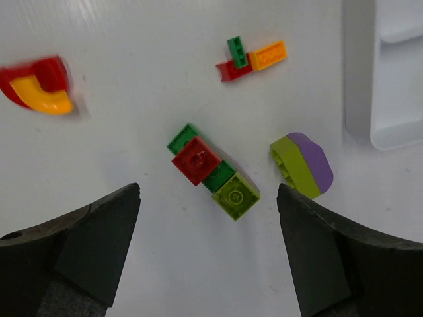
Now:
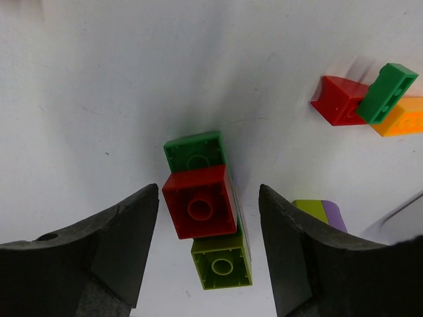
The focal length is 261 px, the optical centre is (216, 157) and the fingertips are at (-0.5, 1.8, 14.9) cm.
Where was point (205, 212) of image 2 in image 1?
[198, 160]
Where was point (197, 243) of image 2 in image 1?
[210, 186]
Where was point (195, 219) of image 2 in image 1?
[196, 168]
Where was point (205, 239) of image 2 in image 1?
[209, 179]
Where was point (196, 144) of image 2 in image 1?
[181, 134]
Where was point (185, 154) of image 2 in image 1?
[179, 144]
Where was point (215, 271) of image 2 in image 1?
[233, 202]
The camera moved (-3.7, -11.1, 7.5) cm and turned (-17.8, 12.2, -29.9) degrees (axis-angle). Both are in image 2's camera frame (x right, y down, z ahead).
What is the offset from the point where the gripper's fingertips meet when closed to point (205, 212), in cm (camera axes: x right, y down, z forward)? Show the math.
In image 1: (198, 160)
Lens distortion: small
Without the rotation = (198, 160) rotated by (17.8, -12.2, 29.9) degrees = (163, 53)
Parallax in y = 53 − 212 = -159 px
Pixels from centre = 53 − 157 = -104 px
Depth = (focal length × move down − pixels from centre × move ahead) ÷ parallax = (261 × (-11.1) − (-104) × 7.5) ÷ (-159) = (-2897.1 − (-780)) ÷ (-159) = -2117.1 ÷ (-159) = 13.3 cm
Right of the camera = (x − centre x) × depth ÷ focal length = (205 − 216) × 13.3 ÷ 261 = -0.6 cm
Down from the camera = (y − centre y) × depth ÷ focal length = (212 − 157) × 13.3 ÷ 261 = 2.8 cm
Offset = (right, down, depth) − fingertips = (-0.6, 2.8, 13.3) − (-0.5, 1.8, 14.9) = (-0.1, 1.0, -1.6) cm
Between the fingers? yes
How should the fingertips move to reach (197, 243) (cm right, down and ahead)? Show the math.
In image 1: (210, 186)
Lens distortion: small
Without the rotation = (210, 186) rotated by (17.8, -12.2, 29.9) degrees = (162, 85)
Parallax in y = 85 − 243 = -158 px
Pixels from centre = 85 − 157 = -72 px
Depth = (focal length × move down − pixels from centre × move ahead) ÷ parallax = (261 × (-11.1) − (-72) × 7.5) ÷ (-158) = (-2897.1 − (-540)) ÷ (-158) = -2357.1 ÷ (-158) = 14.9 cm
Right of the camera = (x − centre x) × depth ÷ focal length = (197 − 216) × 14.9 ÷ 261 = -1.1 cm
Down from the camera = (y − centre y) × depth ÷ focal length = (243 − 157) × 14.9 ÷ 261 = 4.9 cm
Offset = (right, down, depth) − fingertips = (-1.1, 4.9, 14.9) − (-0.5, 1.8, 14.9) = (-0.6, 3.1, 0.0) cm
Between the fingers? no
